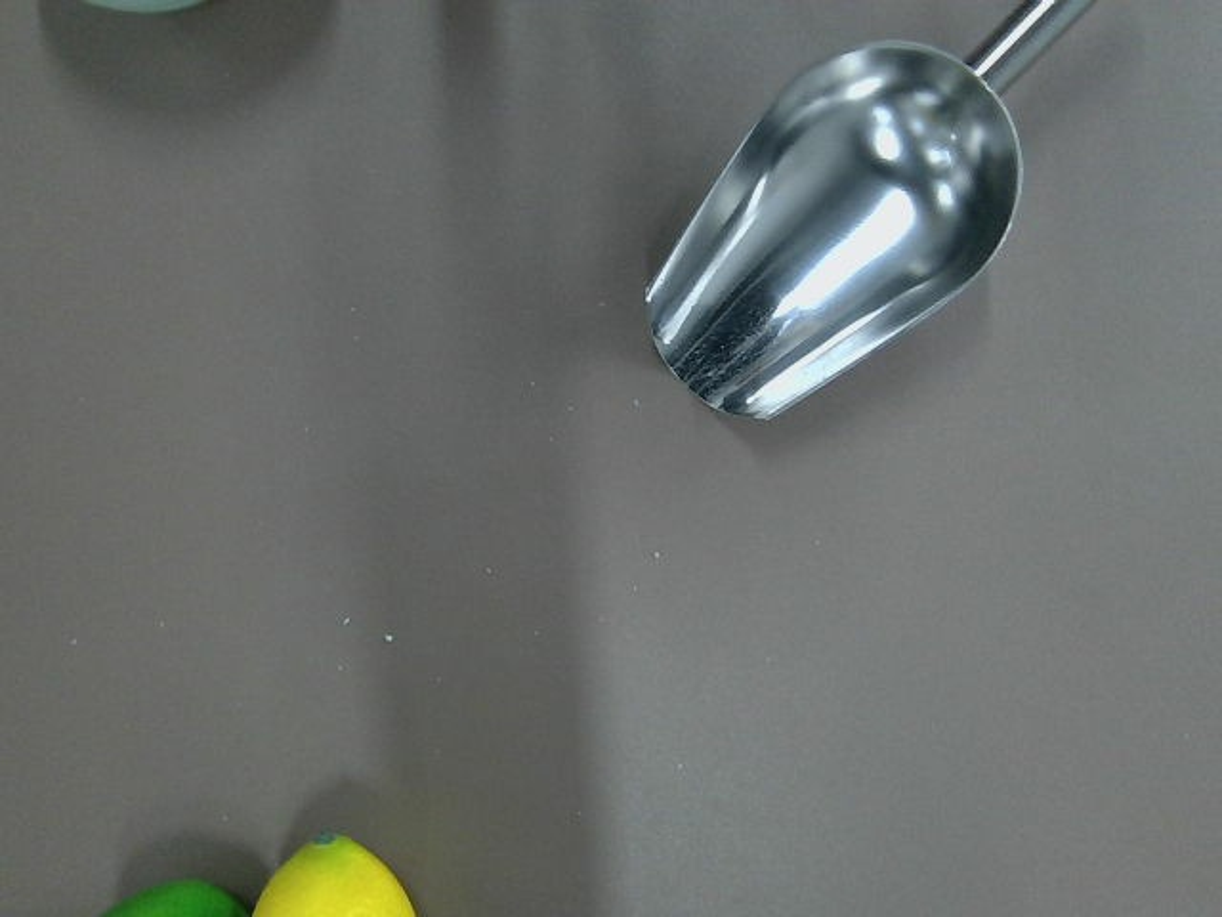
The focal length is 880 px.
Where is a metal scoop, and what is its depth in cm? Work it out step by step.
Location: (867, 199)
Endpoints: (775, 101), (981, 268)
Span in the image = √((981 − 775)² + (268 − 101)²) = 265 px
True span ≈ 9.6 cm
Depth = focal length × true span / span in the image = 880 × 9.6 / 265 = 31.9 cm
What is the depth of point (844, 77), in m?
0.323
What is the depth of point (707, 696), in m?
0.358
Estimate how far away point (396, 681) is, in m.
0.369
